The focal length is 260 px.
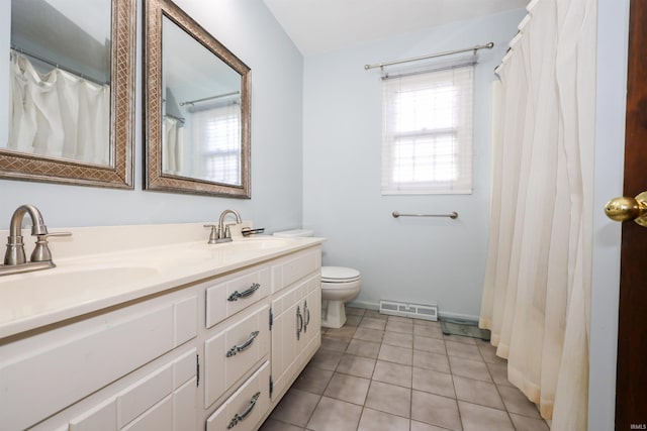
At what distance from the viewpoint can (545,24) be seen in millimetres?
1257

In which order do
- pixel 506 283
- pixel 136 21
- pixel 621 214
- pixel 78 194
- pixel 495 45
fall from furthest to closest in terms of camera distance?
pixel 495 45, pixel 506 283, pixel 136 21, pixel 78 194, pixel 621 214

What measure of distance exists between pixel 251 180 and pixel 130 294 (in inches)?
51.9

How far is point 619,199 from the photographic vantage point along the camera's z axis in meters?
0.46

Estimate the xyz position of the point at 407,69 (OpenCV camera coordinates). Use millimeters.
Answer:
(737, -1279, 2227)

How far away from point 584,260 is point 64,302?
140 centimetres

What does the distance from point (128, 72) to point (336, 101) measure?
5.84ft

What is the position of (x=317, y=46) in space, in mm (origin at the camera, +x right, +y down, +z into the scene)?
(-53, -1595, 2410)

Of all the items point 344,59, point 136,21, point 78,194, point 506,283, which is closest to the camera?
point 78,194

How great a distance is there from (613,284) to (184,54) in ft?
5.71

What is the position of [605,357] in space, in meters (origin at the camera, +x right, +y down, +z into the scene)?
(0.57, 0.29, 0.51)

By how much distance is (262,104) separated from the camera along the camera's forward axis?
6.24 ft

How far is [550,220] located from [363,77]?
1.88m

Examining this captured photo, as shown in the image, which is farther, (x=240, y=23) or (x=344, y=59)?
(x=344, y=59)

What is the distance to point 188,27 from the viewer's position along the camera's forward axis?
1265mm

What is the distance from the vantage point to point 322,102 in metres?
2.50

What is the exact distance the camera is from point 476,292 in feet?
6.91

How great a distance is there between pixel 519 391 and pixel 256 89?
2414mm

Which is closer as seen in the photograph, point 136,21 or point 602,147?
point 602,147

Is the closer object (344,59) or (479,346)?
(479,346)

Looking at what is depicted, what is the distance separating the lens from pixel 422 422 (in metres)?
1.13

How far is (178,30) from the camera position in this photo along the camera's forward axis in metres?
1.23

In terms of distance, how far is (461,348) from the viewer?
173 cm
